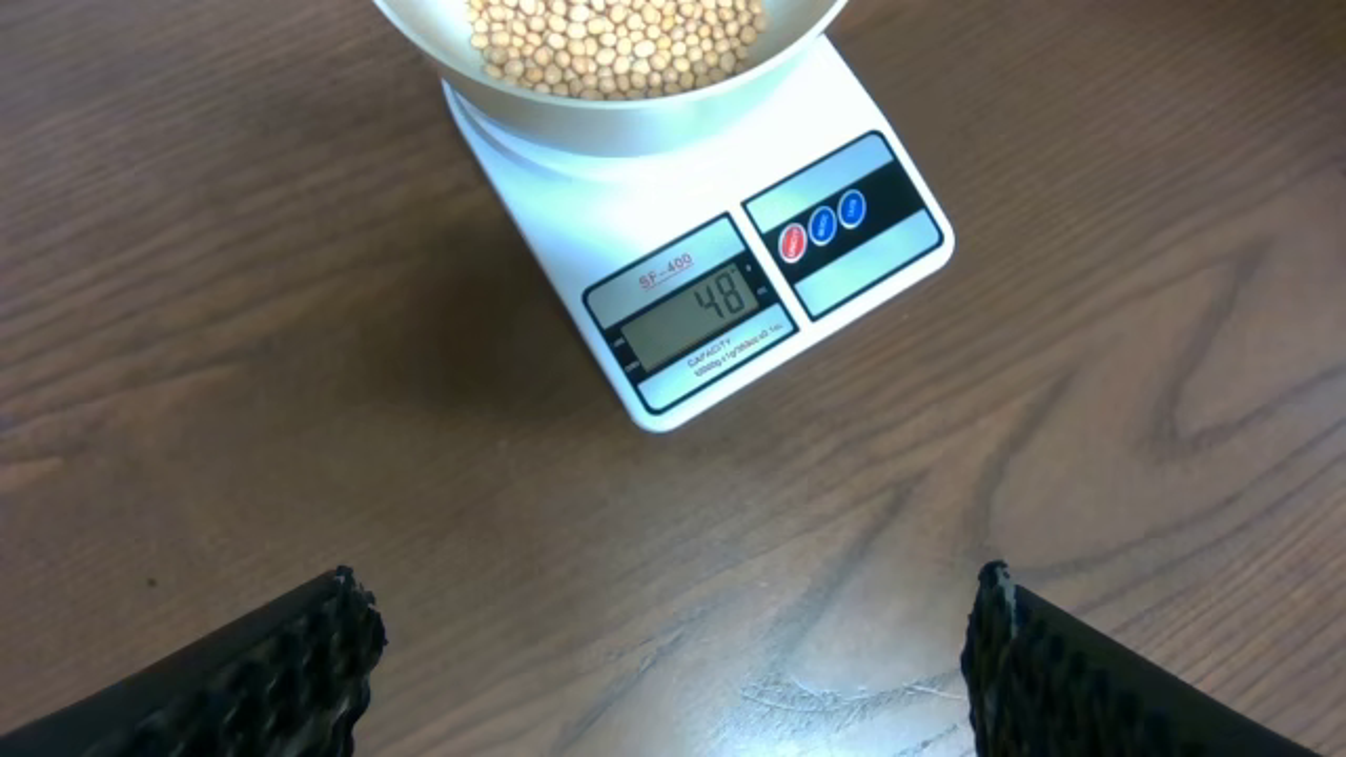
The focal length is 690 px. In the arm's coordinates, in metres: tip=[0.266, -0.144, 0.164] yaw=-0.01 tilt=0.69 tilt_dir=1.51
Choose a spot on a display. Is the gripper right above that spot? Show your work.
Display: pixel (718, 301)
Going straight down, the gripper lands at: (655, 571)
Offset right in the picture ~ 0.023 m
Offset up in the picture ~ 0.103 m
Picture right, in the arm's axes = (cos(yaw), sin(yaw)) = (cos(-0.01), sin(-0.01)) = (1.000, -0.010)
Picture up, in the arm's axes = (-sin(yaw), cos(yaw)) = (0.010, 1.000)
Move = offset right * picture right + offset up * picture up = 0.023 * (1.000, -0.010) + 0.103 * (0.010, 1.000) = (0.024, 0.103) m
Goal = tip + move = (0.266, -0.144) + (0.024, 0.103) = (0.290, -0.041) m
Length of the move = sqrt(0.024**2 + 0.103**2) = 0.106 m
Lined up (within 0.02 m)? 0.106 >= 0.02, so no
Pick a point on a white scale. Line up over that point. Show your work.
White scale: pixel (722, 244)
Going straight down, the gripper lands at: (655, 571)
Offset right in the picture ~ 0.024 m
Offset up in the picture ~ 0.126 m
Picture right, in the arm's axes = (cos(yaw), sin(yaw)) = (cos(-0.01), sin(-0.01)) = (1.000, -0.010)
Picture up, in the arm's axes = (-sin(yaw), cos(yaw)) = (0.010, 1.000)
Move = offset right * picture right + offset up * picture up = 0.024 * (1.000, -0.010) + 0.126 * (0.010, 1.000) = (0.025, 0.126) m
Goal = tip + move = (0.266, -0.144) + (0.025, 0.126) = (0.291, -0.018) m
Length of the move = sqrt(0.025**2 + 0.126**2) = 0.128 m
Lined up before moving (within 0.02 m)? 0.128 >= 0.02, so no
